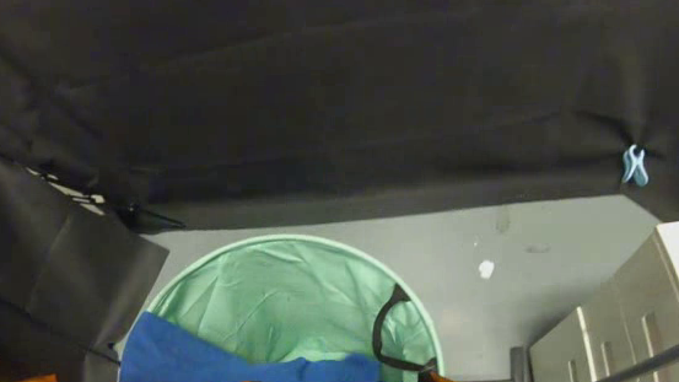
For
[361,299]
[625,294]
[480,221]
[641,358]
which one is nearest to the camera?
[641,358]

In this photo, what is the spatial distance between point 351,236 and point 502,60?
2.246ft

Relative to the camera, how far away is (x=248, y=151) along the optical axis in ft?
2.959

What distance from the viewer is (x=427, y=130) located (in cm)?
89.2

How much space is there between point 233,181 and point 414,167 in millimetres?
465

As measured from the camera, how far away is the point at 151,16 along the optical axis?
57.0 centimetres

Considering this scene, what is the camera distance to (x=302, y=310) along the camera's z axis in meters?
0.643

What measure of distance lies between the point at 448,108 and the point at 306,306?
559 mm

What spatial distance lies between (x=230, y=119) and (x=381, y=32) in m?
0.374

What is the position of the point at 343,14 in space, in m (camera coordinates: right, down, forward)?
(0.008, -0.352, 0.628)

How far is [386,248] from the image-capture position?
108.4cm

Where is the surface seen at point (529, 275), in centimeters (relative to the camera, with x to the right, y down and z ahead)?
(50.4, 24.3, 93.1)

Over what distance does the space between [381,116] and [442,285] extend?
0.510 m

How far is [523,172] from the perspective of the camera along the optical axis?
1029mm

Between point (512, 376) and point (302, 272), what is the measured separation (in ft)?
1.922

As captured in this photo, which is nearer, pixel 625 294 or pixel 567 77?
pixel 625 294

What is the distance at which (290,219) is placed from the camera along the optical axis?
3.707ft

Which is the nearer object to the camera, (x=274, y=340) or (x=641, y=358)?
(x=641, y=358)

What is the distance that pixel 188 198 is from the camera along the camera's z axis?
3.365 ft

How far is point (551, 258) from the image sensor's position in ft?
3.114

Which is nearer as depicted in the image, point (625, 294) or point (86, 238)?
point (625, 294)

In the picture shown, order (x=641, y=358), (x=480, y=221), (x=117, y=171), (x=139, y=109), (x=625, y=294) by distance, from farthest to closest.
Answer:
1. (x=480, y=221)
2. (x=117, y=171)
3. (x=139, y=109)
4. (x=625, y=294)
5. (x=641, y=358)

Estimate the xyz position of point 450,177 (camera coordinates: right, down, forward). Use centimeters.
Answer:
(30.0, -4.5, 104.1)
